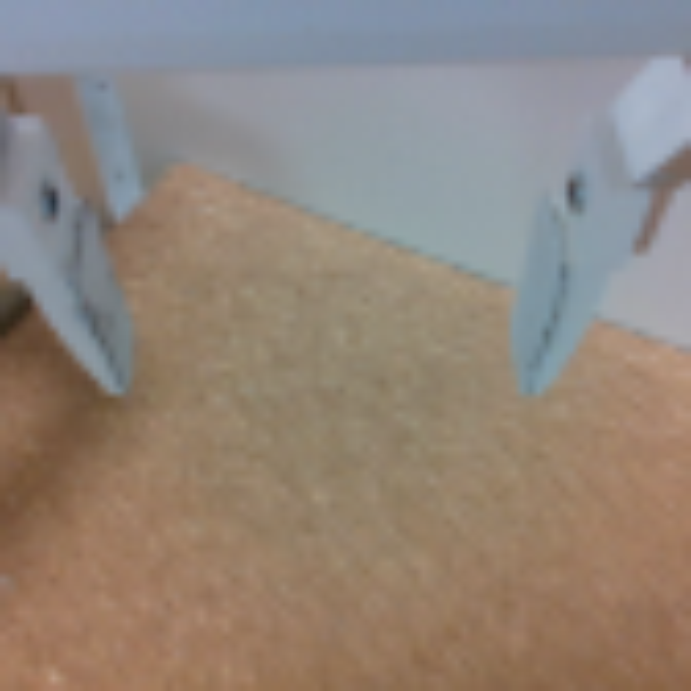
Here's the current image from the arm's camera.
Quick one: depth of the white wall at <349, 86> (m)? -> 0.513m
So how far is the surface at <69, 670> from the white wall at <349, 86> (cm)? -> 34.5cm
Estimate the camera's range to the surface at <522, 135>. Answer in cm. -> 49.0cm
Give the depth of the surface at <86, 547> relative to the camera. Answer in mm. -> 396mm
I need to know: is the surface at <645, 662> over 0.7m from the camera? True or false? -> false
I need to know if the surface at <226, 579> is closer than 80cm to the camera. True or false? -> true
